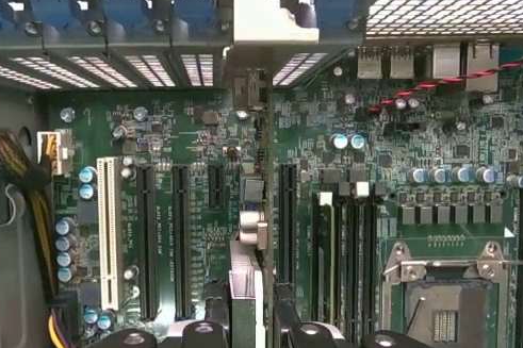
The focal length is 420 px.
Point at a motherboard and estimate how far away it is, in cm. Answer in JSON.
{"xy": [395, 227], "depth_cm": 24.7}
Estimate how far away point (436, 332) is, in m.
0.250
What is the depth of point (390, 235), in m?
0.247
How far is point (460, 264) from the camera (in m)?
0.241
